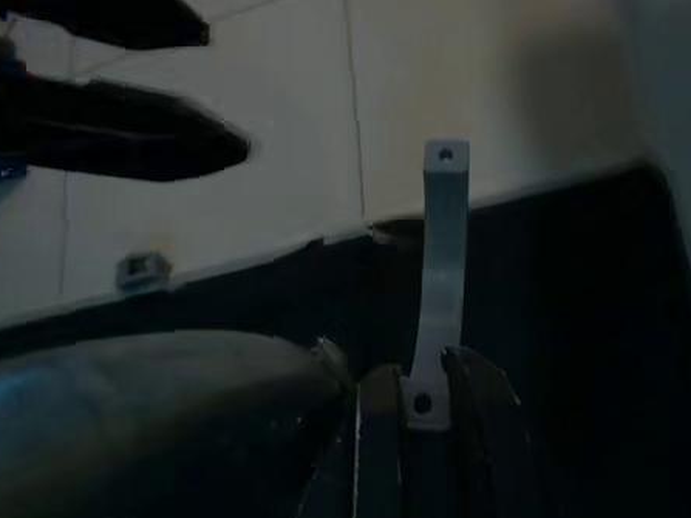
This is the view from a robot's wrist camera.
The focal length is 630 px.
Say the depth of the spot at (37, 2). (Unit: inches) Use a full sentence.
The camera sees the spot at (37, 2) at a depth of 8.0 inches.

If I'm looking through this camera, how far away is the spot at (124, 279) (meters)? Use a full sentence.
The camera sees the spot at (124, 279) at a depth of 0.878 meters.

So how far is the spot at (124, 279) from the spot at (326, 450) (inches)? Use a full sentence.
The spot at (124, 279) and the spot at (326, 450) sit about 33.5 inches from each other.

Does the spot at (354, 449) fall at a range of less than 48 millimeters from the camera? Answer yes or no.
No.

